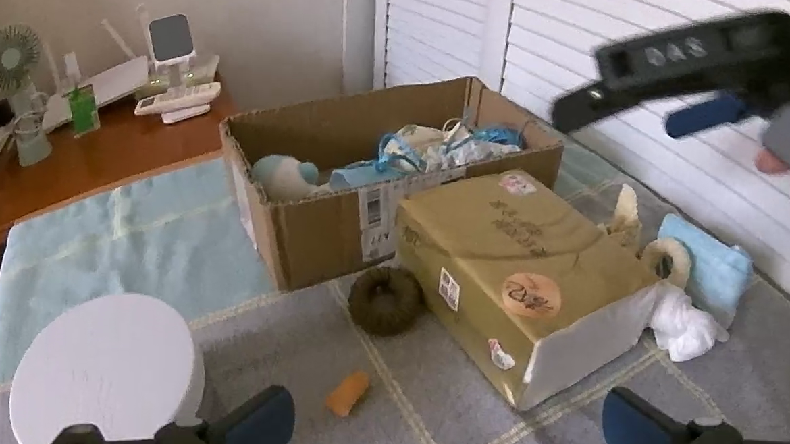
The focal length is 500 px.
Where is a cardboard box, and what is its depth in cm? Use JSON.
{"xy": [542, 299], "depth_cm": 23.9}
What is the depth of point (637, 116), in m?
0.457
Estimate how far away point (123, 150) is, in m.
0.561
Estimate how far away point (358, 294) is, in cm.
29.7
